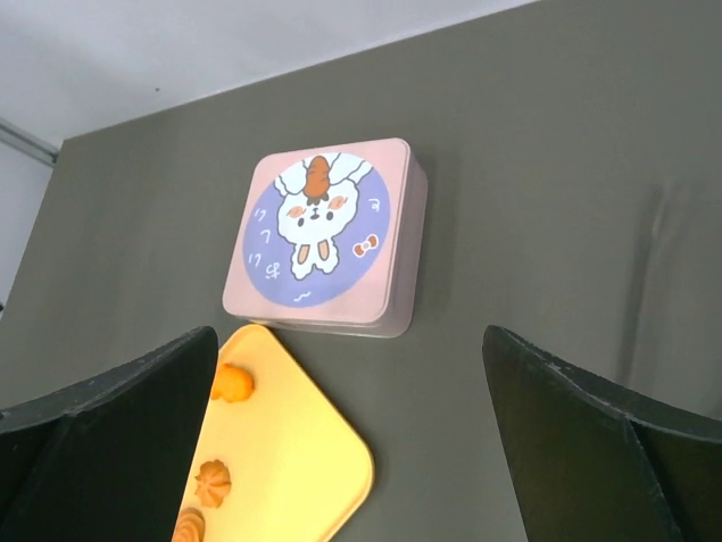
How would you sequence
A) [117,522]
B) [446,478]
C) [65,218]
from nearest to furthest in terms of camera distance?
[117,522], [446,478], [65,218]

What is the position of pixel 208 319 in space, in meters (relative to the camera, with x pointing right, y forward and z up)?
(-0.180, 0.524, -0.058)

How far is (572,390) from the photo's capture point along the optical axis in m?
0.09

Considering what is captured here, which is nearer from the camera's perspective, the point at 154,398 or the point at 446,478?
the point at 154,398

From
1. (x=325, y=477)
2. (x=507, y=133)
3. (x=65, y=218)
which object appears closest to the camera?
(x=325, y=477)

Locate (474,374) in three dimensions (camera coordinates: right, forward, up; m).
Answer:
(0.097, 0.378, -0.088)

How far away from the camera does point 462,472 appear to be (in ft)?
1.17

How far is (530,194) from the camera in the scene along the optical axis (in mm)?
414

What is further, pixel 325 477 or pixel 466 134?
pixel 466 134

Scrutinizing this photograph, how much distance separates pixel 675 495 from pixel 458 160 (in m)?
0.43

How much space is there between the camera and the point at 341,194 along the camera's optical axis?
42.9cm

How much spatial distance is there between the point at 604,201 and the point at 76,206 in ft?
2.53

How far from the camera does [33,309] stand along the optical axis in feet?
2.25

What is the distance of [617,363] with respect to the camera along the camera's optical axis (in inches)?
13.27

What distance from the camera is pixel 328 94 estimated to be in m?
0.57

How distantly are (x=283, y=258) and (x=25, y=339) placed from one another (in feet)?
1.67

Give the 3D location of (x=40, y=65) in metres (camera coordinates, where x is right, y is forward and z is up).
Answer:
(-0.473, 0.652, 0.304)

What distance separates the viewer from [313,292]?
1.321 ft

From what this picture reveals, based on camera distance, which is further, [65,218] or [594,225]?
[65,218]

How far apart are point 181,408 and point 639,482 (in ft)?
0.34

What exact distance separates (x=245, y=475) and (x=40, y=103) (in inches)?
27.80

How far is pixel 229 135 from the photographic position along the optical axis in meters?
0.63

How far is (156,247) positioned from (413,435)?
435mm
